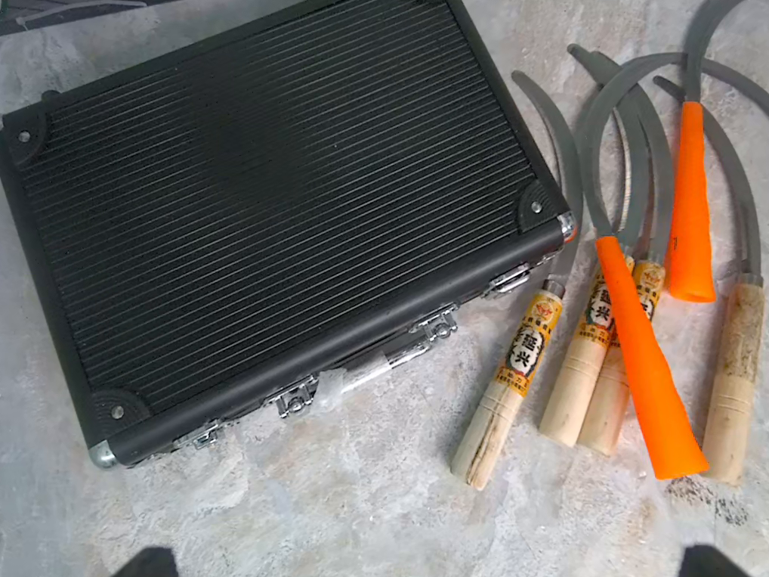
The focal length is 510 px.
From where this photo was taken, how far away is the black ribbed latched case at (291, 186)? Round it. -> roughly 30 cm
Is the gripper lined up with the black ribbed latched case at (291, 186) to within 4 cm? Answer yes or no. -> no
